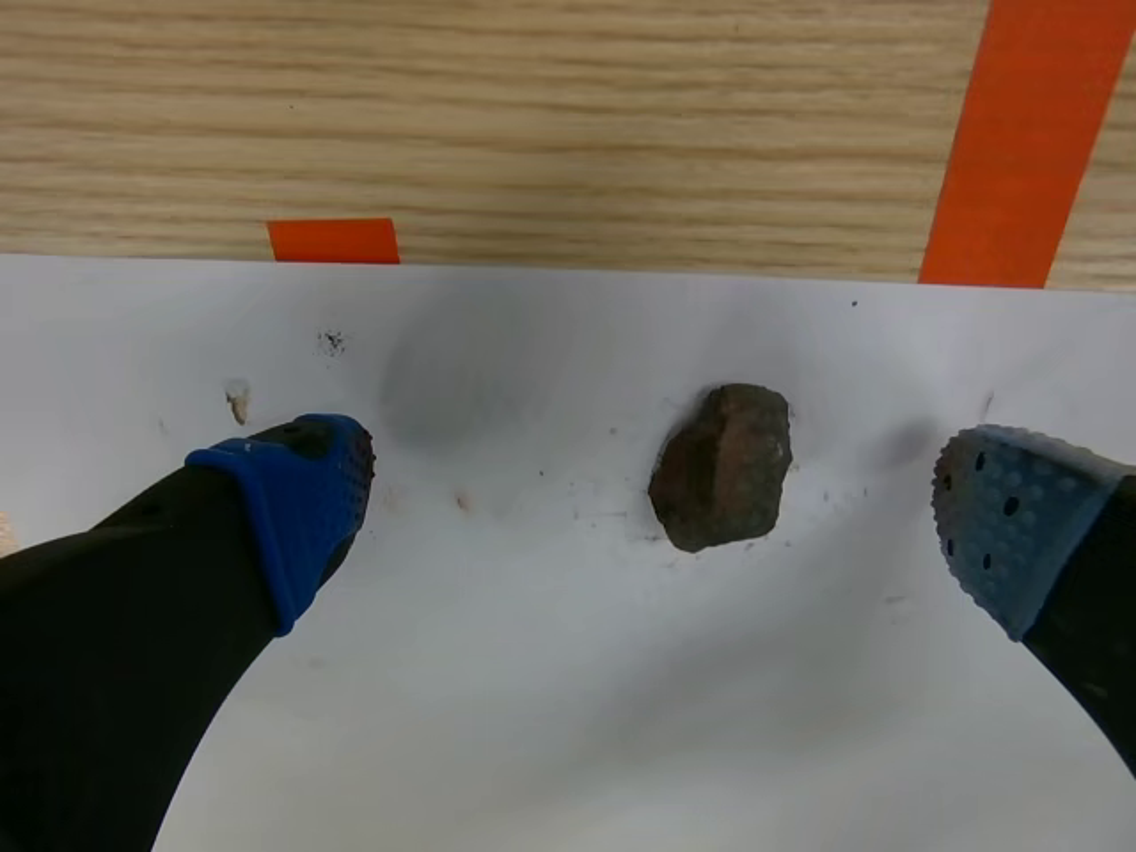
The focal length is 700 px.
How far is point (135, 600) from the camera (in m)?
0.068
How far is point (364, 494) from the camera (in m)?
0.114
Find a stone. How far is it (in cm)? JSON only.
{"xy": [719, 465], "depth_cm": 10.6}
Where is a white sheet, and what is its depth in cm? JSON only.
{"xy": [533, 712], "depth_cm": 15.5}
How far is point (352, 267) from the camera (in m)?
0.110
